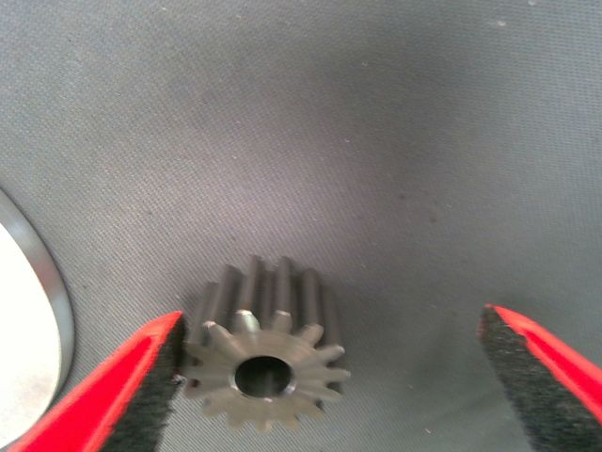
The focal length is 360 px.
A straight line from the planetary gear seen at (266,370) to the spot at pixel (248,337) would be 1.4 cm long.
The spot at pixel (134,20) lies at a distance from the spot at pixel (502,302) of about 12.3 cm.
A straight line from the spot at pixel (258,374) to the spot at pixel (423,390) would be 7.3 cm long.
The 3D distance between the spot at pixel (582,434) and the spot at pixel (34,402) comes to 14.5 cm.
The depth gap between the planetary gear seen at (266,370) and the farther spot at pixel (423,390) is 4.3 cm.
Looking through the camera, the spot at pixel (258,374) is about 8.6 cm away.
